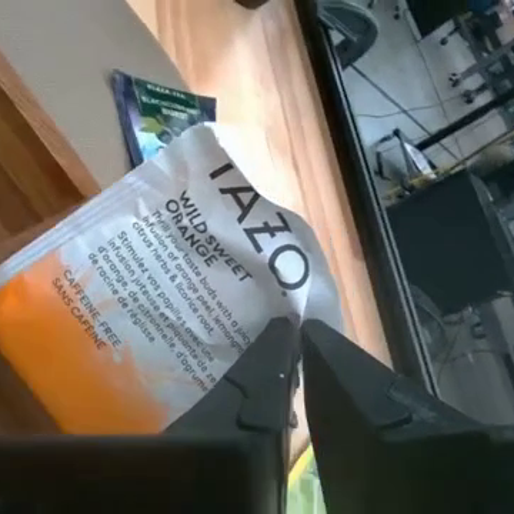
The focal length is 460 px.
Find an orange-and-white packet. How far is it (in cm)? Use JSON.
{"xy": [123, 309], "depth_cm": 10.3}
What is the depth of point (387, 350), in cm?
33.0
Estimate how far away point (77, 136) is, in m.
0.197
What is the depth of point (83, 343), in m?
0.104
